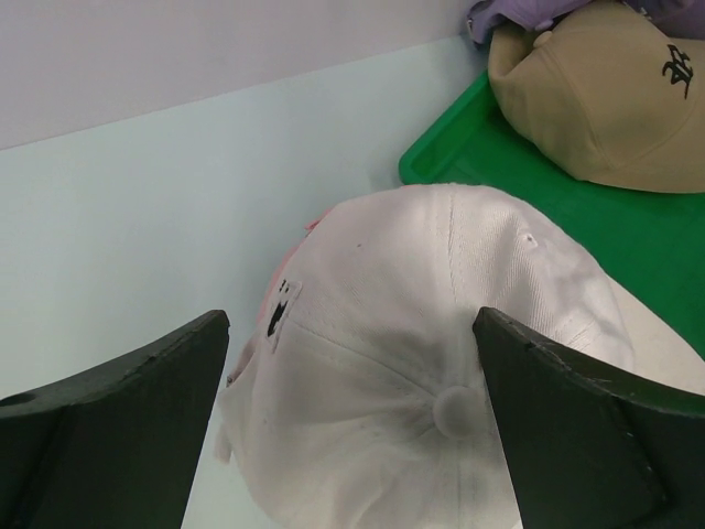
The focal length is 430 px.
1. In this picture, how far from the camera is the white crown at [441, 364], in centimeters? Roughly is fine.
Approximately 14 centimeters.
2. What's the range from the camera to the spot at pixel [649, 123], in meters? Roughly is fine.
The camera is 0.37 meters from the spot at pixel [649, 123].
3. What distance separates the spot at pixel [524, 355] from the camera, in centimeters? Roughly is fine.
That's 11 centimeters.
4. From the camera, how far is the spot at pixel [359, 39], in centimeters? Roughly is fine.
The spot at pixel [359, 39] sits about 47 centimeters away.
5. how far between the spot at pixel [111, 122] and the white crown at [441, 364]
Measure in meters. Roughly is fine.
I'd say 0.51 meters.
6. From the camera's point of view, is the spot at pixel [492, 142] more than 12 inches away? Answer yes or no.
yes
